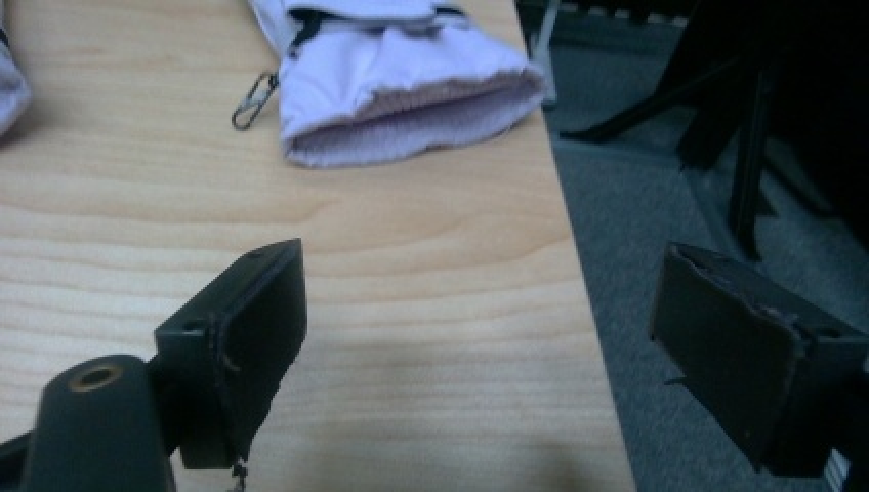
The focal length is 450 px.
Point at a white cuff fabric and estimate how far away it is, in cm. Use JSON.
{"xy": [402, 85], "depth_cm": 17.3}
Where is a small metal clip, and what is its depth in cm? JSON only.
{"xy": [251, 105], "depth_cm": 20.6}
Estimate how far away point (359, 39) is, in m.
0.19
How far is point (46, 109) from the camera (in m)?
0.19
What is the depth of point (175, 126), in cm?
19.3
